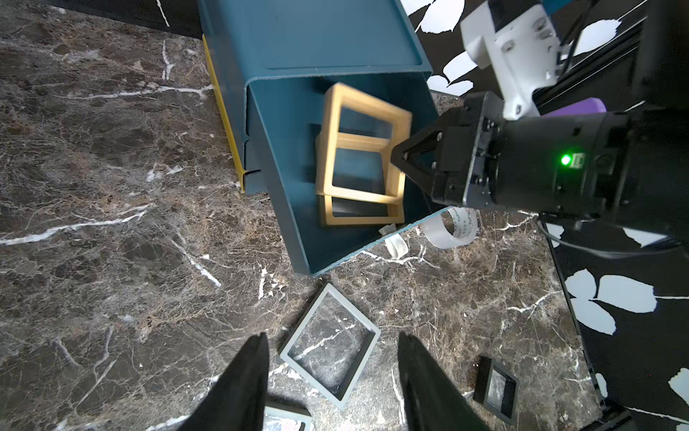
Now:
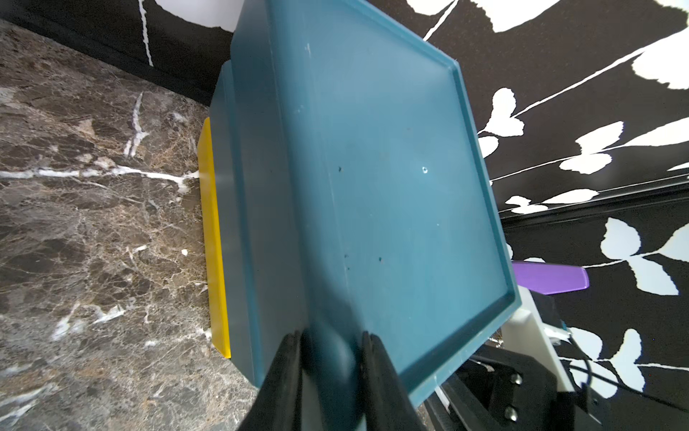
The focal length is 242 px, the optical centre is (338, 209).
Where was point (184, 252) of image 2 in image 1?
[211, 136]
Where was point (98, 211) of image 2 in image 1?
[155, 112]
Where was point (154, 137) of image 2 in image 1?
[178, 66]
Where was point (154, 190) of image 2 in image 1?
[185, 98]
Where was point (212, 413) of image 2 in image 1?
[249, 232]
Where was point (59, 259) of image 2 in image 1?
[140, 139]
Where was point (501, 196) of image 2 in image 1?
hidden
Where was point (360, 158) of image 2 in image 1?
out of view
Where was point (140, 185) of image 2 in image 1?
[176, 96]
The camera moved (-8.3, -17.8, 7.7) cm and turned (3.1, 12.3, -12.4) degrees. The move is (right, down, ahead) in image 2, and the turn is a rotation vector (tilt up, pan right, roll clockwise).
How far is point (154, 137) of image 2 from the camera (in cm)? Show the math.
Match in image 1: (178, 66)
Lens distortion: small, but non-square pixels can throw off triangulation
Depth by eye ≈ 26.2 cm
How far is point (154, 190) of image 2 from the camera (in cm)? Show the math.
Match in image 1: (185, 98)
Lens distortion: small, but non-square pixels can throw off triangulation
Depth by eye ≈ 25.2 cm
